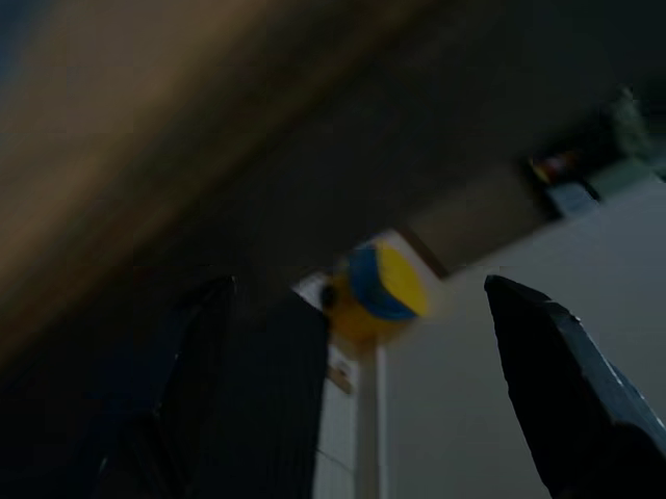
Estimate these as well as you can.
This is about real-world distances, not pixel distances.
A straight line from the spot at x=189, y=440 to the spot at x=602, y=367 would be 7.6 centimeters long.
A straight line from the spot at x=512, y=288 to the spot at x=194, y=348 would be 7.2 centimeters long.
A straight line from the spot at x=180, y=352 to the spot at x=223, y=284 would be 2.9 centimeters long.
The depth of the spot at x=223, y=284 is 10.4 centimeters.
